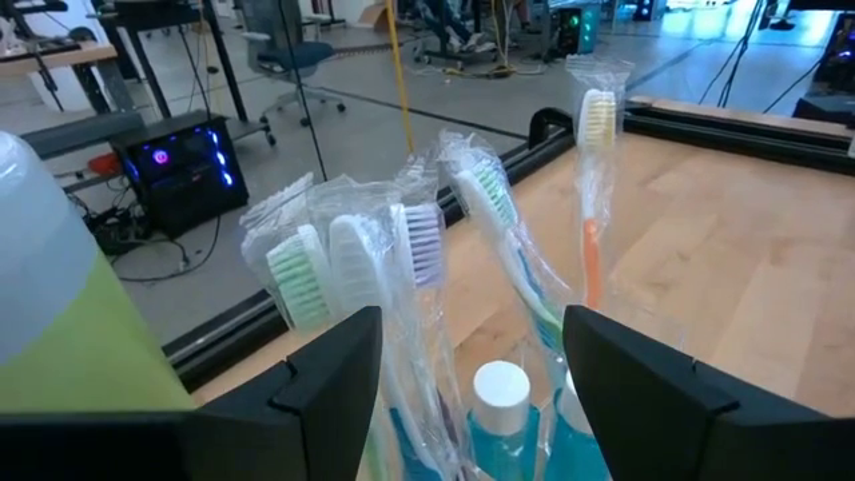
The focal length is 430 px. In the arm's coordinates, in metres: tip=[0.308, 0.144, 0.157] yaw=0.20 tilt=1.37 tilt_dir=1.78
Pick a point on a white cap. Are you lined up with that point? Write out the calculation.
White cap: pixel (501, 393)
Where the gripper would land if it went straight down: below the picture
Error right in the picture: about 0.015 m
Error up in the picture: about 0.029 m
Picture right, in the arm's axes = (cos(yaw), sin(yaw)) = (cos(0.20), sin(0.20)) = (0.980, 0.199)
Picture up, in the arm's axes = (-sin(yaw), cos(yaw)) = (-0.199, 0.980)
Move = error right * picture right + error up * picture up = 0.015 * (0.980, 0.199) + 0.029 * (-0.199, 0.980) = (0.009, 0.031) m
New position = tip + move = (0.308, 0.144) + (0.009, 0.031) = (0.317, 0.175) m
Distance to move = sqrt(0.009^2 + 0.031^2) = 0.032 m
Lined up (within 0.02 m)? 0.032 >= 0.02, so no
